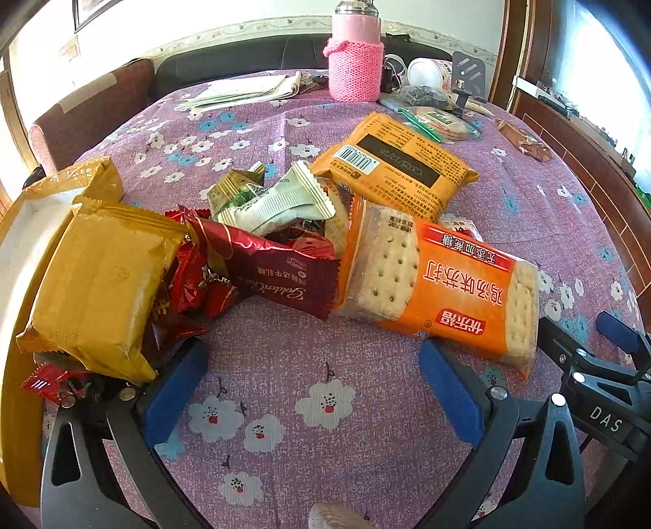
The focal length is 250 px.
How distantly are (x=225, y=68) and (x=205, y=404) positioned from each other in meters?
1.550

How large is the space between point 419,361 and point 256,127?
0.887 feet

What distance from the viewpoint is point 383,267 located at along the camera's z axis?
0.112 metres

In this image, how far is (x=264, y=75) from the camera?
0.433 meters

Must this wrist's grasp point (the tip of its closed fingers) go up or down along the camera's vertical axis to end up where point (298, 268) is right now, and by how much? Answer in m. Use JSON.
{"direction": "up", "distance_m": 0.034}

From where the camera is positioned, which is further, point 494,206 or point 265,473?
point 494,206

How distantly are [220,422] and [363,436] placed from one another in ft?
0.211

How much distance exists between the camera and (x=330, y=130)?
24.0 cm

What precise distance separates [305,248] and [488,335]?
0.100 metres

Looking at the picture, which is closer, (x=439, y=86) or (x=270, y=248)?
(x=270, y=248)

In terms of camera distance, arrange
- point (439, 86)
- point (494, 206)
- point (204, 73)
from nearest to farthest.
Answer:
1. point (494, 206)
2. point (439, 86)
3. point (204, 73)

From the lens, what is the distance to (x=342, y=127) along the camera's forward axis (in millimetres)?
242

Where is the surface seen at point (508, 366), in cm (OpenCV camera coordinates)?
(10.9, 5.5, 10.1)

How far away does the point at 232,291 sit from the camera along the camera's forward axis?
12.0 cm

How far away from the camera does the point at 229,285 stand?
0.119 metres

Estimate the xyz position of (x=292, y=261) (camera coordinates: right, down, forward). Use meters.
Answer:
(-0.008, -0.002, 0.099)

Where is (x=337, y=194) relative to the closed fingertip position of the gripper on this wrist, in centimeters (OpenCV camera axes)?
(1.6, -8.2, 2.8)

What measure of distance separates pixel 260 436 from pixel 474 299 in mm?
116

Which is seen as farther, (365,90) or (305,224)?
(365,90)

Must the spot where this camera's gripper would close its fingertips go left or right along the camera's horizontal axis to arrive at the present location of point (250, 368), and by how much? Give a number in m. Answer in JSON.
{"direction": "left", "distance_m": 0.029}

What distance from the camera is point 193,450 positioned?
0.082m

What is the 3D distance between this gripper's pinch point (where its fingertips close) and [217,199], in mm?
94

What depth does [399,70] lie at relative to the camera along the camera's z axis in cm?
35.2

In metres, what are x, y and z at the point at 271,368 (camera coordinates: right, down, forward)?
(-0.020, 0.047, 0.109)

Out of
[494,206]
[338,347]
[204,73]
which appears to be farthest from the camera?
[204,73]

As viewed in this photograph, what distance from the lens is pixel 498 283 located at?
10.4 centimetres

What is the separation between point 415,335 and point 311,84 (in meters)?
0.433
